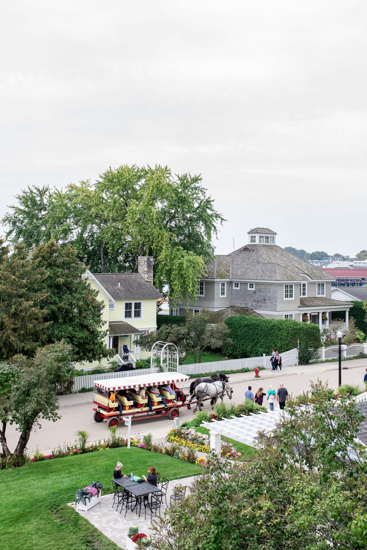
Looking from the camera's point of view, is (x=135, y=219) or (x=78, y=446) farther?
(x=135, y=219)

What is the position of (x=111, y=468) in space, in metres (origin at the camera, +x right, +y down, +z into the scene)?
(-2.40, 6.44, 15.57)

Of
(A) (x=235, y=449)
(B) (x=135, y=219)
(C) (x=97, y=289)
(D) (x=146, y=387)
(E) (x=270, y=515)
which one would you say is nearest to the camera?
(E) (x=270, y=515)

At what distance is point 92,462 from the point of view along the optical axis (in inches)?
634

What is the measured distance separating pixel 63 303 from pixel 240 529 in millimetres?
20692

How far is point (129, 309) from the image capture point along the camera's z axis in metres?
38.1

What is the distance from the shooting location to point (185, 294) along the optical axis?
45.3 m

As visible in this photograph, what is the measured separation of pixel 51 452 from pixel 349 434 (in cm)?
1356

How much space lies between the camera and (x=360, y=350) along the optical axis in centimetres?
3962

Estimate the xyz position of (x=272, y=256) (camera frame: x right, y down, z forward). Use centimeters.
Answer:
(898, -184, 4753)

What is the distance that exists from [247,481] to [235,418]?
12278 millimetres

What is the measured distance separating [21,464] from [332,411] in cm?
1063

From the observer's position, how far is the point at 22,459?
15.9 metres

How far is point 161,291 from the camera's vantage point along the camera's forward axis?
152 feet

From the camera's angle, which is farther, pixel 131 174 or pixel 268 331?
pixel 131 174

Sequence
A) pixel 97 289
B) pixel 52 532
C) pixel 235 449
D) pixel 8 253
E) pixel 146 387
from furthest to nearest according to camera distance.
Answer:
pixel 97 289, pixel 8 253, pixel 146 387, pixel 235 449, pixel 52 532

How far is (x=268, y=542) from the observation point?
6.46 metres

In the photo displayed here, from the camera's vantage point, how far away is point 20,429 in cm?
1543

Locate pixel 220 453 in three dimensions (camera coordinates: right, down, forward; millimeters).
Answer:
(1081, 5154, 13531)

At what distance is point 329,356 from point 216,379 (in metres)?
16.6

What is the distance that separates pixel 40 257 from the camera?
26406 mm

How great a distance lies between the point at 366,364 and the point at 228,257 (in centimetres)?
1929

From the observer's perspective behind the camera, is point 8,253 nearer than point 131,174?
Yes
